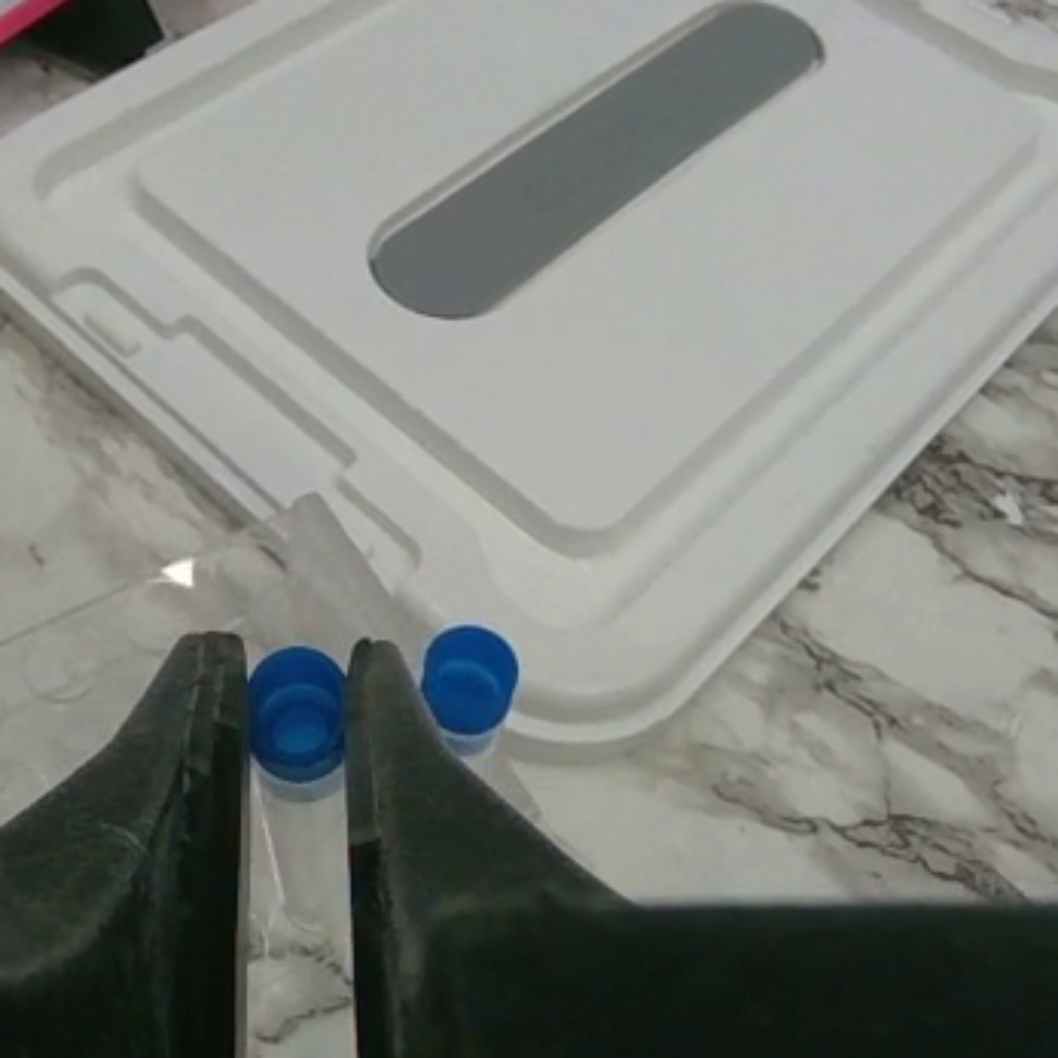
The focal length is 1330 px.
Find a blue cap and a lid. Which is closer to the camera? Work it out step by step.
Blue cap: at (300, 675), depth ≈ 14.4 cm
Lid: at (562, 236), depth ≈ 32.5 cm
Comparison: 14.4 < 32.5
Answer: blue cap
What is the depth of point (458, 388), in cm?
29.4
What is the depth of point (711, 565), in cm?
27.3
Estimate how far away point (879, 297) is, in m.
0.322
